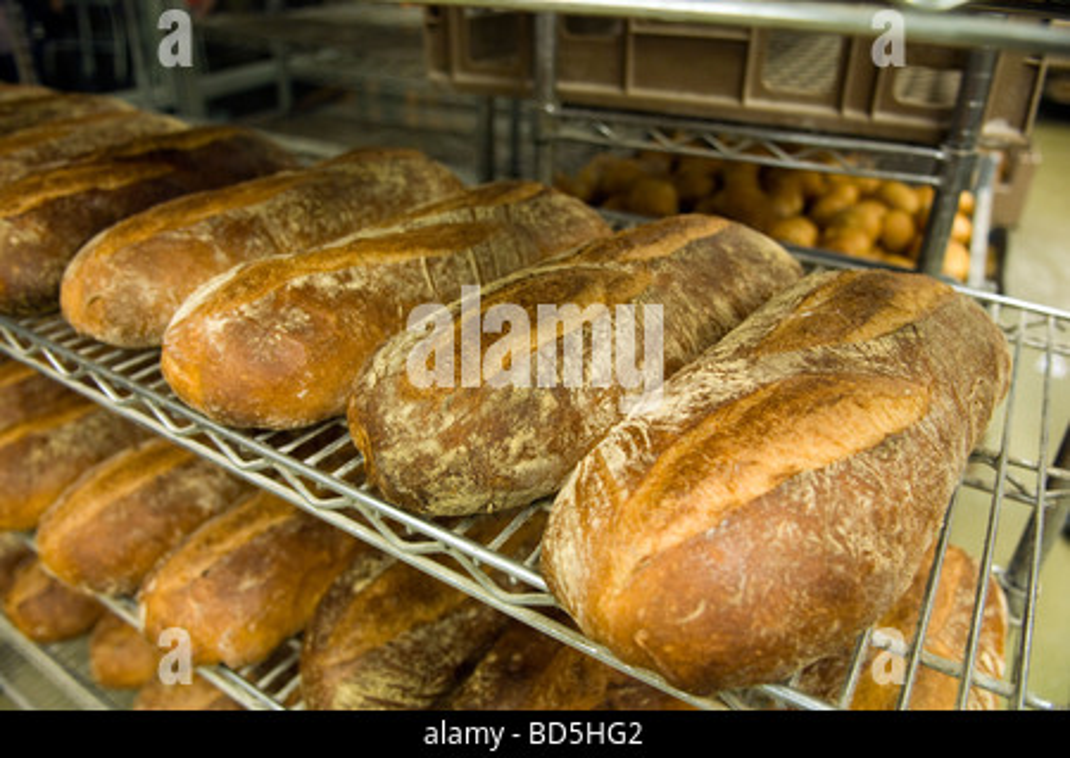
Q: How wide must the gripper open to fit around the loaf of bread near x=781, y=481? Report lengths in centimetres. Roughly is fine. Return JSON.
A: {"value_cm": 17}
